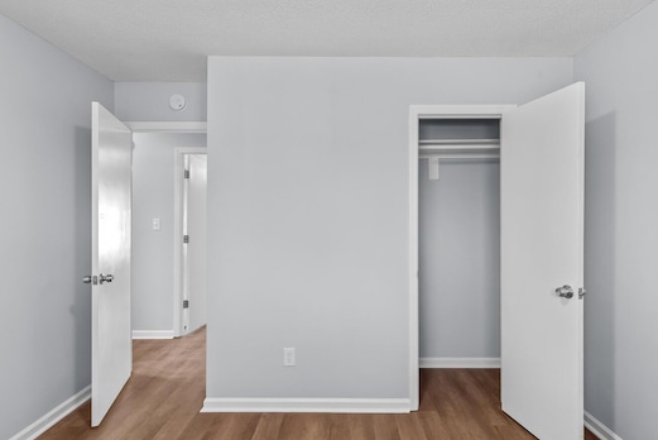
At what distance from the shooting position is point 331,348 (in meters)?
3.05

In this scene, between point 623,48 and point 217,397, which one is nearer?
point 623,48

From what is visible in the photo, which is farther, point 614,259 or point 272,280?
point 272,280

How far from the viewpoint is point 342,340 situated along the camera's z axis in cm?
306

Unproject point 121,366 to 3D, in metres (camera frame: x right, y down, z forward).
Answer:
(-1.56, 1.10, 3.31)

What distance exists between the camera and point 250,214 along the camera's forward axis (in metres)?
3.05

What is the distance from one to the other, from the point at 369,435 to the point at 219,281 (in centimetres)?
139

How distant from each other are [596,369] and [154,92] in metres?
3.83

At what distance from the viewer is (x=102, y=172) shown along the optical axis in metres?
2.77

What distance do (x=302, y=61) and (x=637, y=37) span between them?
2.00m

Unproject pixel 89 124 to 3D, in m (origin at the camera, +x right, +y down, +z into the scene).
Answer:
(-1.80, -0.72, 3.27)

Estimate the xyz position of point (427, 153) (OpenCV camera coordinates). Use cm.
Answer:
(86, -58, 378)

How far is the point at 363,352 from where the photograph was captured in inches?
120

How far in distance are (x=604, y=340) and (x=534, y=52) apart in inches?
75.4

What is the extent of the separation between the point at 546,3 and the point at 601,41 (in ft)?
2.28

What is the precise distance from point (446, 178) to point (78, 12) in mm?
2964

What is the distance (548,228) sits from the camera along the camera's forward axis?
2.53 meters

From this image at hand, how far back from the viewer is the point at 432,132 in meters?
3.75

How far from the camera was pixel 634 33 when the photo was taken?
7.83 feet

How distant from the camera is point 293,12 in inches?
93.9
